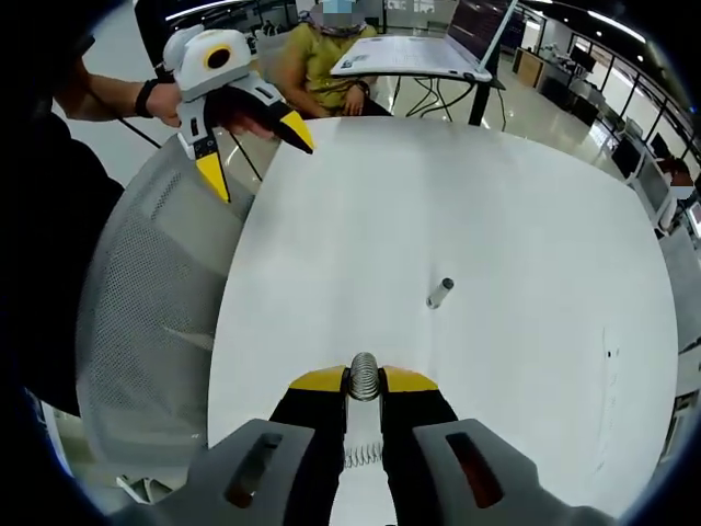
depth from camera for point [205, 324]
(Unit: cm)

30.3 cm

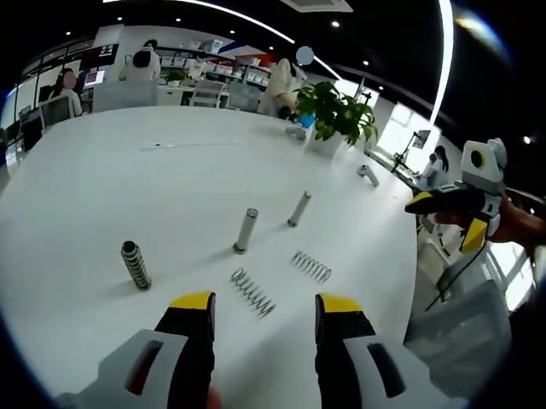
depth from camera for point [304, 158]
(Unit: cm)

60.2 cm

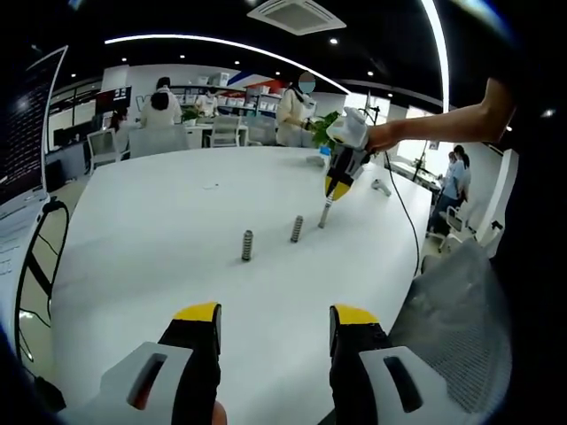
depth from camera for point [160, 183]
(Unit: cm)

53.0 cm

